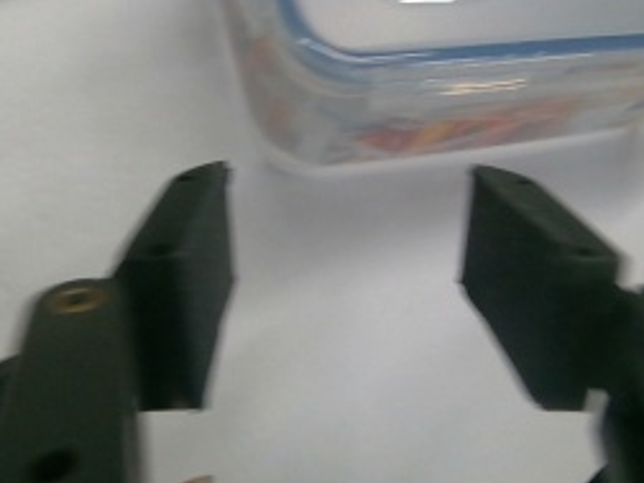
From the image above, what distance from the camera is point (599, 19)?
161mm

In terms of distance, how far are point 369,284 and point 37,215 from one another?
4.19 inches

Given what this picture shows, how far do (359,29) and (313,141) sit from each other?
43 mm

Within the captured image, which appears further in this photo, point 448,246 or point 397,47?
point 448,246

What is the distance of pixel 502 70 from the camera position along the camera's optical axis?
0.150 m

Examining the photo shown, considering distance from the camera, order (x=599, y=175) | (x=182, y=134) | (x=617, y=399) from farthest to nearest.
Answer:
1. (x=599, y=175)
2. (x=182, y=134)
3. (x=617, y=399)

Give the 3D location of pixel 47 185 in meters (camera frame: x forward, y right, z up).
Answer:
(0.169, -0.085, 0.017)

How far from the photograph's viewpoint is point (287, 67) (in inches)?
5.27

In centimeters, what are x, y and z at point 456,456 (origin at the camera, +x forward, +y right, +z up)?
(17.3, 4.1, -6.6)

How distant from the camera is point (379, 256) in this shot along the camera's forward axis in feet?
0.631

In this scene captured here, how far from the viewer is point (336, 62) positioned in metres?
0.133

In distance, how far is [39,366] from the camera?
63 millimetres

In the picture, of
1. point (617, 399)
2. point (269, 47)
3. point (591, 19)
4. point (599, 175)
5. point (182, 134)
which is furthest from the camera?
point (599, 175)

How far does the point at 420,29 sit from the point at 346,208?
0.234ft

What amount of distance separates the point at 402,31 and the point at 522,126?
0.268ft

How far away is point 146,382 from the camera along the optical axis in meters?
0.083

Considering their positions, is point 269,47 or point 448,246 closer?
point 269,47

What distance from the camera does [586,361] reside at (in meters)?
0.083

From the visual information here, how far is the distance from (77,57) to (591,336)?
0.595ft

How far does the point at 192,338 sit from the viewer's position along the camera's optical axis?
0.082 m

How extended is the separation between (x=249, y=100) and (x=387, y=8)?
0.069 metres

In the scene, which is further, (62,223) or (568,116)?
(568,116)

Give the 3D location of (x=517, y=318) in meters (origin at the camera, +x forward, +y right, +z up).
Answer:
(0.094, 0.033, -0.013)
